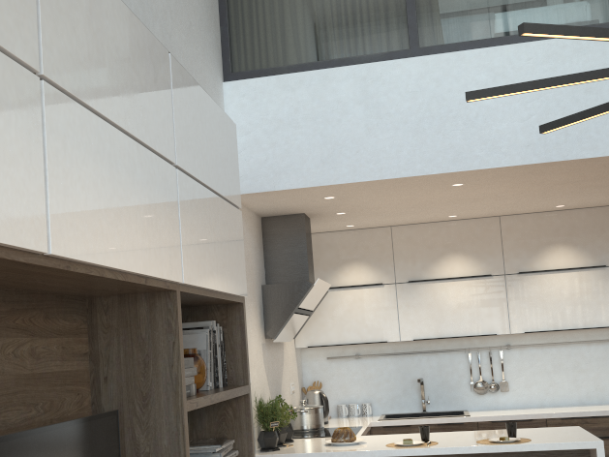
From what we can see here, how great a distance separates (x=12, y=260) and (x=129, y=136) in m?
0.82

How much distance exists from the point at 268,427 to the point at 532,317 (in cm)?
270

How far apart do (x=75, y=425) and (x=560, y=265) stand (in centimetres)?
529

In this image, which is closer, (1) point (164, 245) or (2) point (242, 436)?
(1) point (164, 245)

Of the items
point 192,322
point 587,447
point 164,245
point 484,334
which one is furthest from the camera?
point 484,334

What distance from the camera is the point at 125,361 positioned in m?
2.75

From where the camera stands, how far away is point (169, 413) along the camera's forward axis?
107 inches

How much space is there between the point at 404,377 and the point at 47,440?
5.39 m

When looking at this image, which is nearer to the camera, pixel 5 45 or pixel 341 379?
pixel 5 45

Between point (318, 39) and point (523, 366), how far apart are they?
3.40m

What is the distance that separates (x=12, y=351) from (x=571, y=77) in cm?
170

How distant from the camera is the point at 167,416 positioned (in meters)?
2.71

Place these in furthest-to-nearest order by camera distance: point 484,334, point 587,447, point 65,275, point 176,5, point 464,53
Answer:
point 484,334, point 464,53, point 587,447, point 176,5, point 65,275

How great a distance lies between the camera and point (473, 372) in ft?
23.5

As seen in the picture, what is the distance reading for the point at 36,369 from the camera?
93.9 inches

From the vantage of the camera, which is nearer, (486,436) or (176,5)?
(176,5)

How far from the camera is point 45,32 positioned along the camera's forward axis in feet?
6.20

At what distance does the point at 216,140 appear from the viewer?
344 cm

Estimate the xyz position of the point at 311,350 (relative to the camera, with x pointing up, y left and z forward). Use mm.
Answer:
(-1059, -58, 7389)

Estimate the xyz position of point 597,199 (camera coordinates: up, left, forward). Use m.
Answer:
(0.21, -2.17, 6.53)

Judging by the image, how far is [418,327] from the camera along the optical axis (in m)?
6.97

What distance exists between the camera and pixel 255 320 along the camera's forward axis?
5567 mm

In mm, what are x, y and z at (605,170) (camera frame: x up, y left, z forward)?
(343, -1816, 5346)
